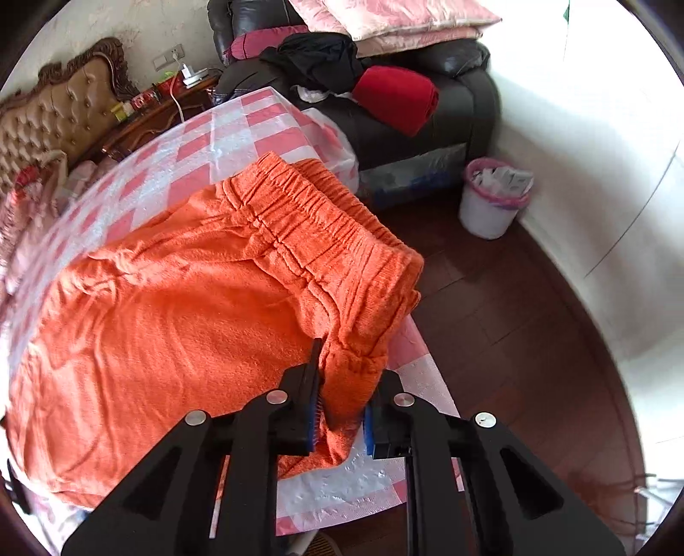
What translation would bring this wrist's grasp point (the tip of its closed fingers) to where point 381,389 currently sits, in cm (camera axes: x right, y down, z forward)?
(1.2, -0.1, -4.5)

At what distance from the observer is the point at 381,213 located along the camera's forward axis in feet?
3.102

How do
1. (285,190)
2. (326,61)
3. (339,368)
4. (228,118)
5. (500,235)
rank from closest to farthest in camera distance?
1. (339,368)
2. (285,190)
3. (228,118)
4. (326,61)
5. (500,235)

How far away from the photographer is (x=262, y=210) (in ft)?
0.477

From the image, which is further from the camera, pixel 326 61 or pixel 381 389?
pixel 326 61

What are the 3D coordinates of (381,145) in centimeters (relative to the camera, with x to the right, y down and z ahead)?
(10.0, -36.5, 62.3)

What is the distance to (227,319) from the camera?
0.438 ft

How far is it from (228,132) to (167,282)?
24.9cm

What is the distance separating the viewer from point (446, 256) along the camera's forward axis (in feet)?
2.764

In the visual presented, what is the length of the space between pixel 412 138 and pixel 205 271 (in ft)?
2.243

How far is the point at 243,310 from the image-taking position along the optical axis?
0.136 meters

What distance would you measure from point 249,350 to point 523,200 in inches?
34.31

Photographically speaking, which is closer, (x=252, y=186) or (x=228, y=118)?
(x=252, y=186)

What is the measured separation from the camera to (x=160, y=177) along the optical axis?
0.868 feet

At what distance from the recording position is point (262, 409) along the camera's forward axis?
0.222ft

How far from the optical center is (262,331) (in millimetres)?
130

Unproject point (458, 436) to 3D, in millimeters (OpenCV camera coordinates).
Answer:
(35, 46, 64)

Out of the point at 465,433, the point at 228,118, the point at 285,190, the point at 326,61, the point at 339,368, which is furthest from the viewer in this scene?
the point at 326,61

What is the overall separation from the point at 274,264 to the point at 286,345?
0.142 ft

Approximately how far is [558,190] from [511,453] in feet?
3.093

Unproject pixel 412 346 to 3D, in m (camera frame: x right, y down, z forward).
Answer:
(0.037, 0.033, 0.134)

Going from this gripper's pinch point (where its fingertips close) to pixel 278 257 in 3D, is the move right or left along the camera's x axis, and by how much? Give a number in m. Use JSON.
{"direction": "left", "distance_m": 0.036}

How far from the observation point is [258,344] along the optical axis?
0.126m

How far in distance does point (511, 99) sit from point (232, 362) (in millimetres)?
1019

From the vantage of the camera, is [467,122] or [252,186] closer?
[252,186]

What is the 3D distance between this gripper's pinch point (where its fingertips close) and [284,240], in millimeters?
69

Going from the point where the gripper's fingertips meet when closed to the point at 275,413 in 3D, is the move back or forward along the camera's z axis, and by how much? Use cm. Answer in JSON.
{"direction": "back", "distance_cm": 6.1}
